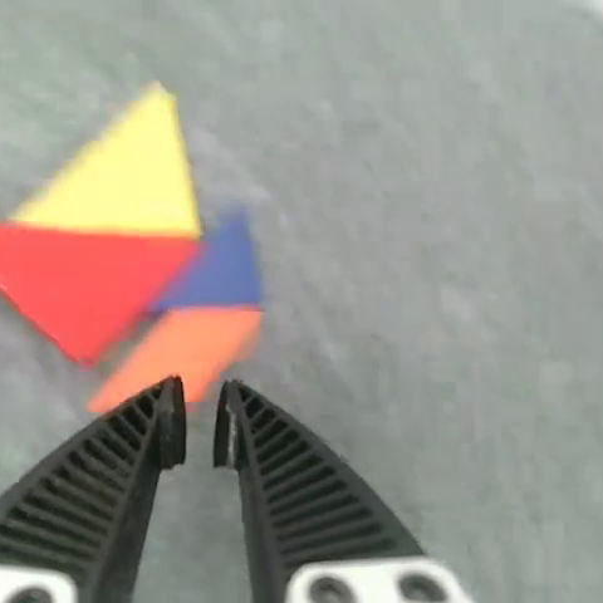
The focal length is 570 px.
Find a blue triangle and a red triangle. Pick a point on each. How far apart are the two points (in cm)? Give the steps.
Blue triangle: at (221, 277), depth: about 22.1 cm
Red triangle: at (82, 285), depth: about 19.6 cm
Gap across the image: about 4.8 cm
Depth gap = 22.1 - 19.6 = 2.5 cm
Distance = sqrt(gap across the image^2 + depth gap^2) = sqrt(4.8^2 + 2.5^2) = 5.4 cm
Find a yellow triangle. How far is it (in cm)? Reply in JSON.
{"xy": [126, 182], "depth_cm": 22.2}
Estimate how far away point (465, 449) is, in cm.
23.5
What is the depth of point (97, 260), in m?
0.202
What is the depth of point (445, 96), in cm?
30.5
